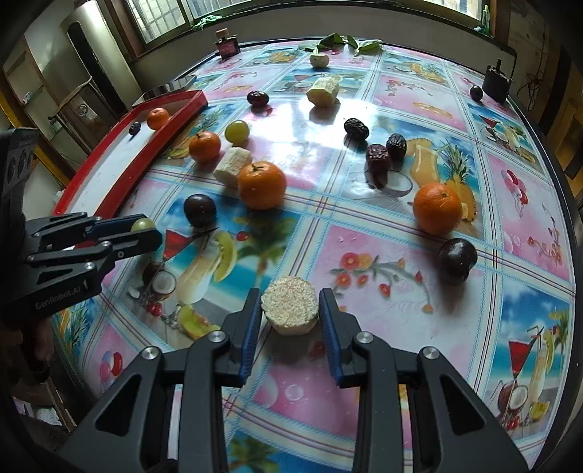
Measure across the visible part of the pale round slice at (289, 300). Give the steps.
Real span ~ 3.1 cm
Opposite edges: (289, 276), (289, 335)
Apparent span = 335 - 276 = 59 px
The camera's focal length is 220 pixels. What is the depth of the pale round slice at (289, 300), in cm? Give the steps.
Depth = focal length * real span / apparent span = 220 * 3.1 / 59 = 11.6 cm
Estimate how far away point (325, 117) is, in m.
0.21
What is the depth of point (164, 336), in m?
0.13
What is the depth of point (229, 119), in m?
0.24
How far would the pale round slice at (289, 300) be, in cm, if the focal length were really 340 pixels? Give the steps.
Depth = focal length * real span / apparent span = 340 * 3.1 / 59 = 17.9 cm
